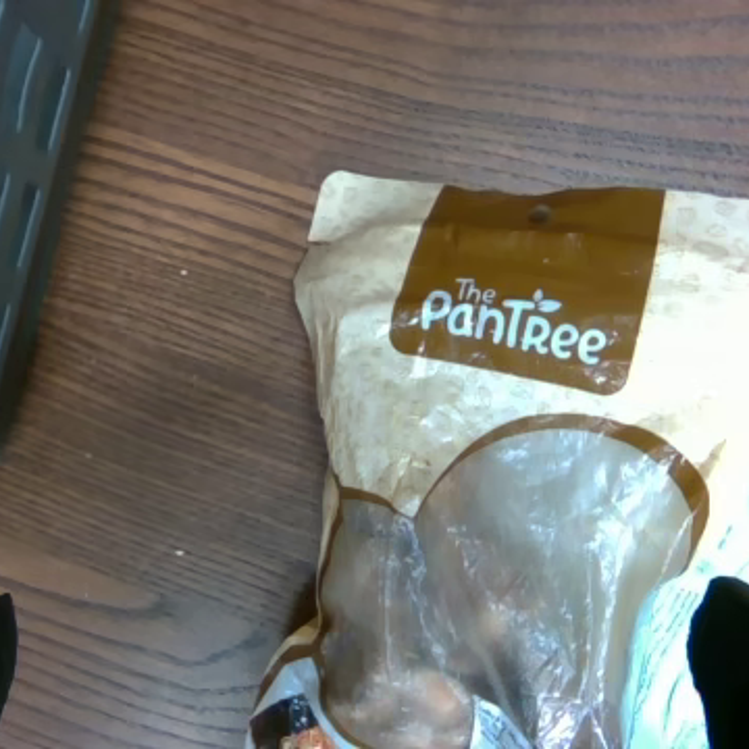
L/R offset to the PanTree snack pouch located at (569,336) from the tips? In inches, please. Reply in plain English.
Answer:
From here, 2.7 inches to the right.
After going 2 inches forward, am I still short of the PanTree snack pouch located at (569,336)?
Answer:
yes
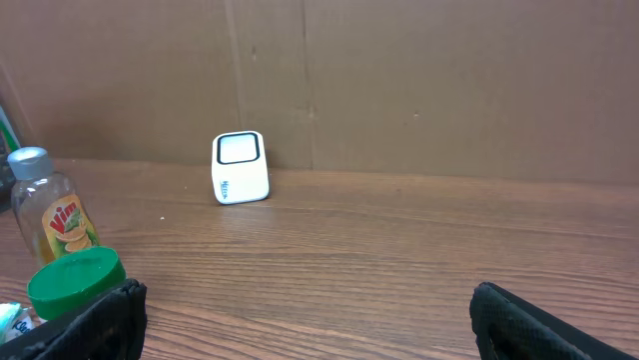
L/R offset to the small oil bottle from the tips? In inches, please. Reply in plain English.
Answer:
From here, 10.8 inches to the left.
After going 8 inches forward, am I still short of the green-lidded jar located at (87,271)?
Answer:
no
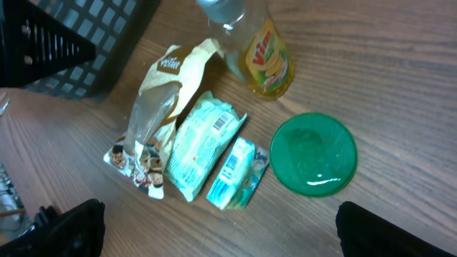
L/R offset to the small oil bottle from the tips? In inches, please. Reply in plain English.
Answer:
From here, 0.9 inches to the right.
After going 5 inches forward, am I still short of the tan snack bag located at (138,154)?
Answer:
yes
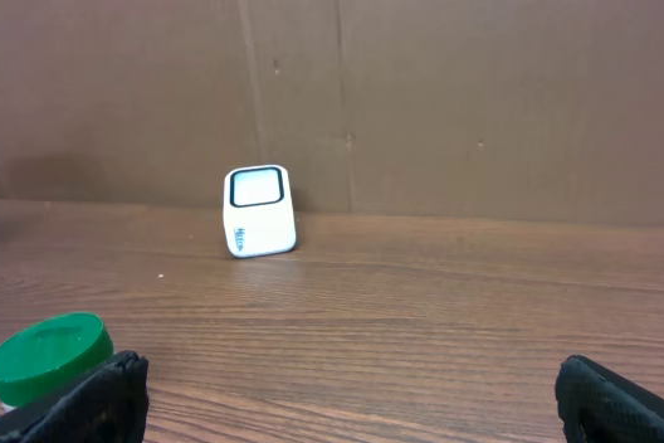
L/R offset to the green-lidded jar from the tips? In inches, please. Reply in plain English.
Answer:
From here, 7.9 inches to the left.
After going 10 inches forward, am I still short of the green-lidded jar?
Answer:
no
